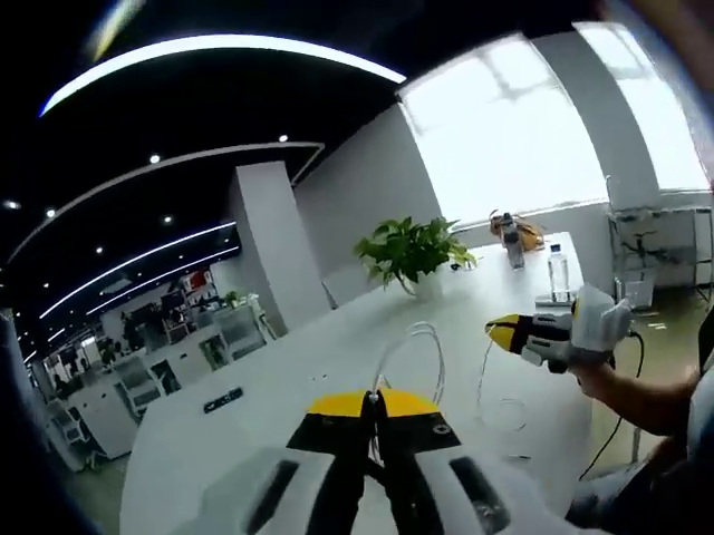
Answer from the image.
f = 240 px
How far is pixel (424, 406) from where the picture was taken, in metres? 0.09 metres
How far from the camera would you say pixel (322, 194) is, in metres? 3.39 metres
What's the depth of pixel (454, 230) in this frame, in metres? 2.24 metres
